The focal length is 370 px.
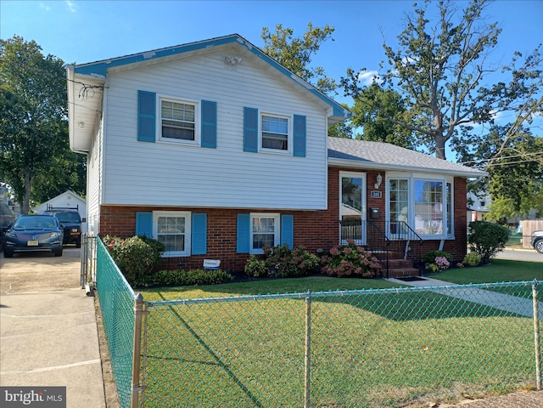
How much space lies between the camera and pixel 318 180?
10.6 meters

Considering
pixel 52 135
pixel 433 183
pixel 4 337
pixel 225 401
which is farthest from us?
pixel 52 135

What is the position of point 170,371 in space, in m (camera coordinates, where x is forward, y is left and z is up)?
(3.78, 1.05, -1.74)

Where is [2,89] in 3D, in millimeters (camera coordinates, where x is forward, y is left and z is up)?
(24250, 17830, 7577)

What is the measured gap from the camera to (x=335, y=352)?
438cm

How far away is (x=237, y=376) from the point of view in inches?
144

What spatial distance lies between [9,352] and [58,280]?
198 inches

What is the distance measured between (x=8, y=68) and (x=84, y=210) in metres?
15.5

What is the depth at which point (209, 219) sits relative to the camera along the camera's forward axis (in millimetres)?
9852

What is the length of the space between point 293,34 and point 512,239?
22770 mm

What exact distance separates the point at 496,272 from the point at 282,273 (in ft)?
22.4

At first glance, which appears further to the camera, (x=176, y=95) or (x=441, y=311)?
(x=176, y=95)

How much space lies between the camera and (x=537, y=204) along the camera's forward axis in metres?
39.2

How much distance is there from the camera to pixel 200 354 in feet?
13.8

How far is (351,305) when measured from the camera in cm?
626

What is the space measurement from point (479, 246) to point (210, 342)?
11889 mm

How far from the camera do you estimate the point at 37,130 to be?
25188 millimetres

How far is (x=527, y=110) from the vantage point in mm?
26484

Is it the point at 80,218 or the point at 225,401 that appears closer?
the point at 225,401

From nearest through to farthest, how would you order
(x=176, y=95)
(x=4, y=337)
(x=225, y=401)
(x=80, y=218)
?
(x=225, y=401) < (x=4, y=337) < (x=176, y=95) < (x=80, y=218)

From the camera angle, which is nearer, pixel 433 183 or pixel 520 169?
pixel 433 183

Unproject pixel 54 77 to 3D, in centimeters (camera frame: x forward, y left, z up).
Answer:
(2803, 1664, 967)

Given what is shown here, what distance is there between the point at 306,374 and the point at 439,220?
37.4ft
